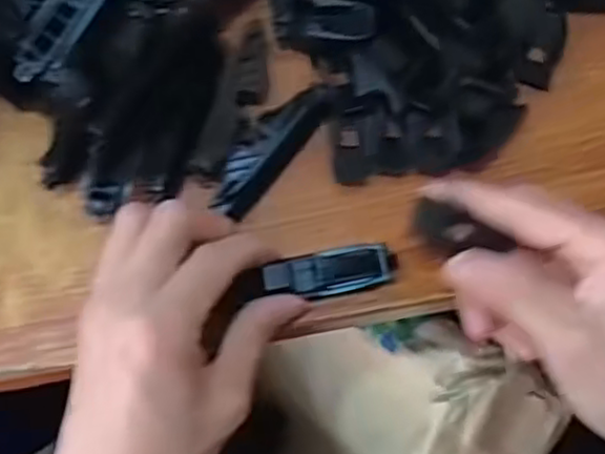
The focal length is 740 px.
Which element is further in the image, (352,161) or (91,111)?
(352,161)

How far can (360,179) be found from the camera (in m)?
0.34

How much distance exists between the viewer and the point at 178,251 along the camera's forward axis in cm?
28.2

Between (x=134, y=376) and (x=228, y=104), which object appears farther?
(x=228, y=104)

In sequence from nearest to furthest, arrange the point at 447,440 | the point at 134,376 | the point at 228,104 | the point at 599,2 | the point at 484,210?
the point at 134,376, the point at 484,210, the point at 228,104, the point at 599,2, the point at 447,440

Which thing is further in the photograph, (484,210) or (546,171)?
(546,171)

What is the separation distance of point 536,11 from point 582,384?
0.18m

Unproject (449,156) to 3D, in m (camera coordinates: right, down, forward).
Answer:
(0.066, -0.032, 0.335)

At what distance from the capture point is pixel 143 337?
250 millimetres

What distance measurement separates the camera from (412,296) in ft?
1.05

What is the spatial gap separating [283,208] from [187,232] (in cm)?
6.0

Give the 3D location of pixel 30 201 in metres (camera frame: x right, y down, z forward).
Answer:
(-0.122, -0.012, 0.324)

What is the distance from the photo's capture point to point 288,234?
0.32m

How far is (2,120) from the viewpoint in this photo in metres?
0.33

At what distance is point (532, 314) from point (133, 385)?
144mm

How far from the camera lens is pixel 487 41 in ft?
1.11

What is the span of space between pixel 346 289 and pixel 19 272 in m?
0.14

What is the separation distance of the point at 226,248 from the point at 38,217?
96 mm

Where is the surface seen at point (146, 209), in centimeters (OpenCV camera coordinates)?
(-6.1, -0.7, 28.7)

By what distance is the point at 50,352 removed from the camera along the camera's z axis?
306 millimetres

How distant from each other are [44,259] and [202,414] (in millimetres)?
106

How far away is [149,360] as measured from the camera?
0.817 feet

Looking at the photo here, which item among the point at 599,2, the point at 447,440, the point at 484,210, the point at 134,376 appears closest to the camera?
the point at 134,376
